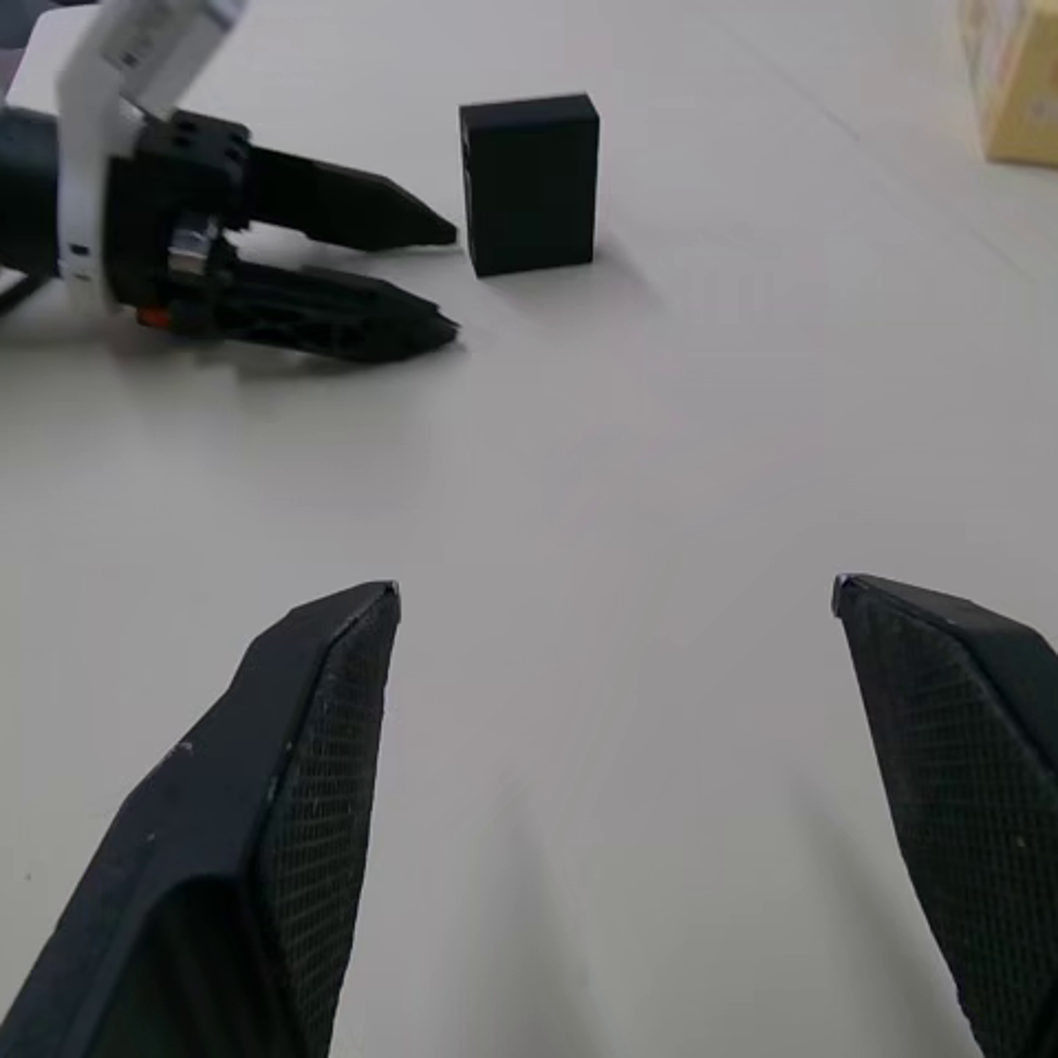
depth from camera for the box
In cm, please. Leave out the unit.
30.7
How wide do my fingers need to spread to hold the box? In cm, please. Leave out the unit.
4.7
